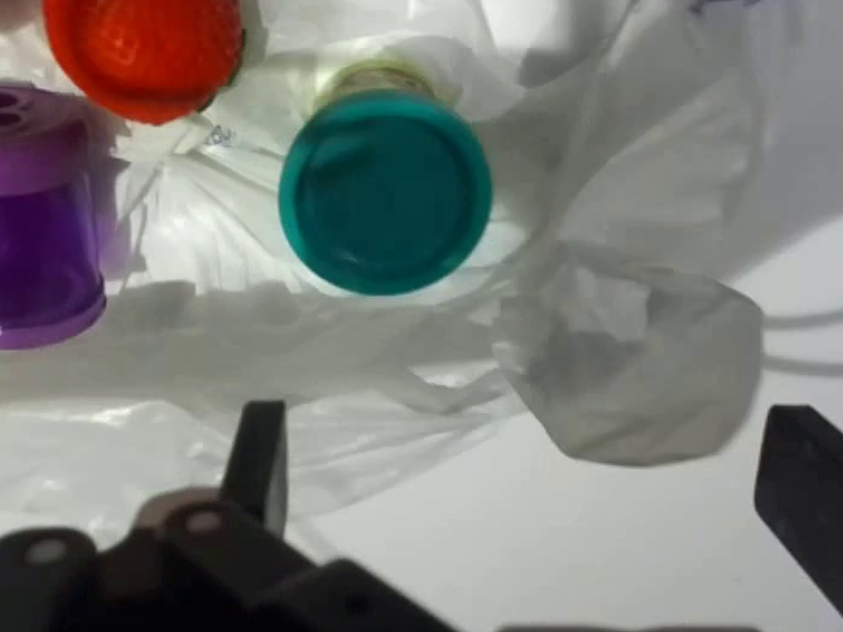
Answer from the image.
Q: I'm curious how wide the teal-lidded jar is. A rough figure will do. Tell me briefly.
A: Roughly 5 cm.
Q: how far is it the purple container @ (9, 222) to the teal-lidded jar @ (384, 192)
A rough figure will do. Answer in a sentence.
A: It comes to 10 cm.
